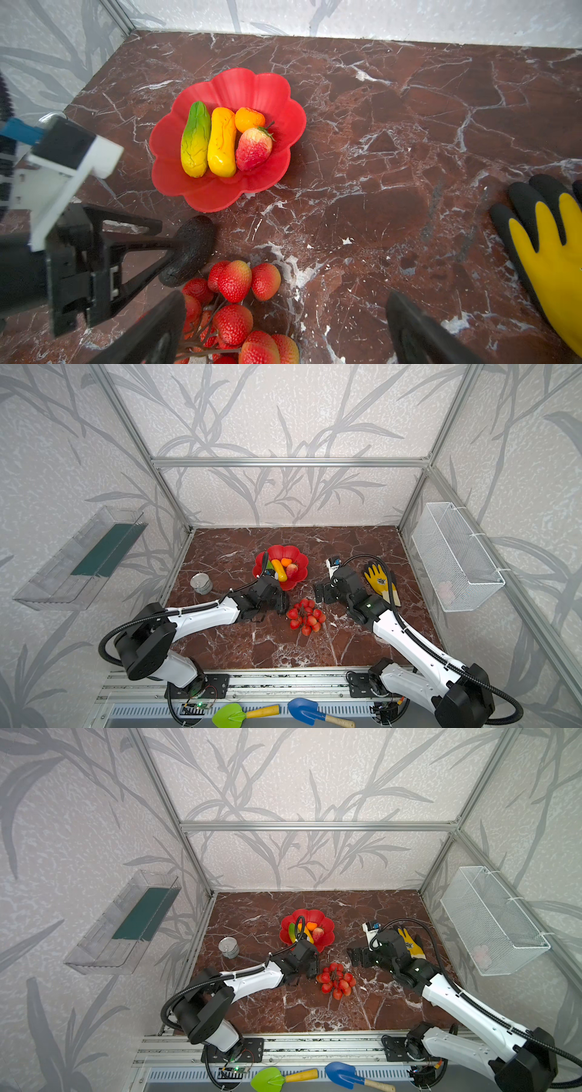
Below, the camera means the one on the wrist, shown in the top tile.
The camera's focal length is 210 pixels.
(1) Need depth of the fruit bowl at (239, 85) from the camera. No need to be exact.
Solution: Roughly 15 in
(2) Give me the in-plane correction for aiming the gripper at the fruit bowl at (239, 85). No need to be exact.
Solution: Left 3 in, up 3 in
